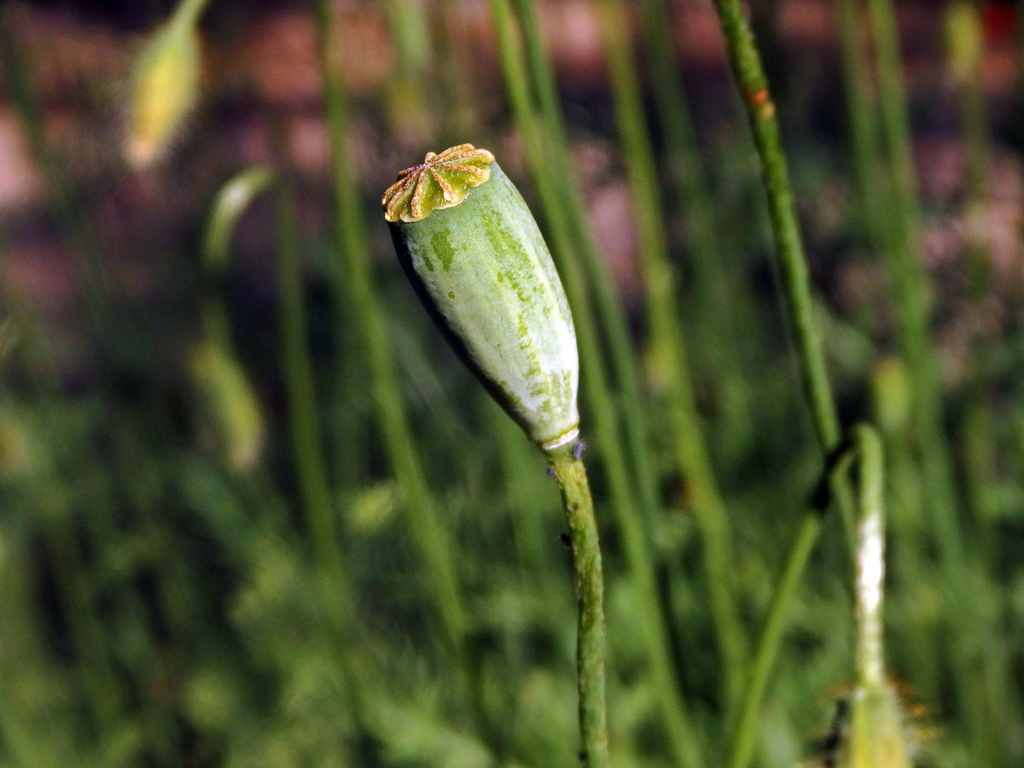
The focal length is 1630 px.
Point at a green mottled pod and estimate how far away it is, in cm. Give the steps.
Position in the image: (490, 286)
Endpoints: (426, 157), (567, 441)
Size in pixels = √((567 − 426)² + (441 − 157)²) = 317 px
Actual size ≈ 1.9 cm
Distance = focal length × actual size / size in pixels = 1630 × 1.9 / 317 = 9.8 cm
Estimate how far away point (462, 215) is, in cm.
9.6
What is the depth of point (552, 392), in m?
0.100
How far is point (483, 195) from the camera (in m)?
0.096
